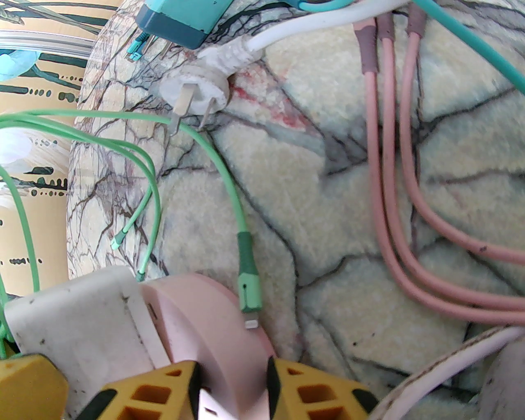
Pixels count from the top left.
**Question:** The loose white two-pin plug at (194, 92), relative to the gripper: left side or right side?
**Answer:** Left.

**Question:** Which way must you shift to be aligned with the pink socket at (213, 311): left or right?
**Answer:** Easy: left.

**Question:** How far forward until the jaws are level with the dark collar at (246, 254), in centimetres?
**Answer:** 3.0 centimetres more.

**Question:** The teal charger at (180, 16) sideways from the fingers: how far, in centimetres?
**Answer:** 3.2 centimetres to the left.

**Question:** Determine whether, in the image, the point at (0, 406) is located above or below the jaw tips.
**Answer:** In the image, the point at (0, 406) is below the jaw tips.

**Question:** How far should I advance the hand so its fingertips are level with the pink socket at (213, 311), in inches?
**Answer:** 0.5 inches ahead.

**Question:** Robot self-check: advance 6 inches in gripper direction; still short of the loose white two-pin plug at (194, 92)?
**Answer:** no

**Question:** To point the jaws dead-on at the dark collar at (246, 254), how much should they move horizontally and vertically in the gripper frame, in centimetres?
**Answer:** It's 0.1 centimetres to the right and 2.1 centimetres up in the gripper's frame.

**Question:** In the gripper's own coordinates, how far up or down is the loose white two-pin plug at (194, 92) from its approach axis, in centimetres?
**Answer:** Go 8.0 centimetres up.

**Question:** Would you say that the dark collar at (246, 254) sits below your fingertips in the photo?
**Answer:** No.

